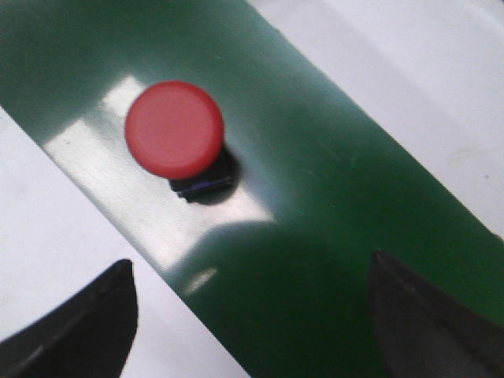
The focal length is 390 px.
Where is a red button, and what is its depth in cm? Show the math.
Pixel: (174, 131)
Opposite edges: (125, 130), (223, 130)
Apparent size = 223 − 125 = 98 px
Real size ≈ 3.5 cm
Distance = focal length × real size ÷ apparent size = 390 × 3.5 ÷ 98 = 13.9 cm
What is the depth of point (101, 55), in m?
0.235
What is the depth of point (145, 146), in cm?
13.8
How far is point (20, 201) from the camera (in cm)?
29.4
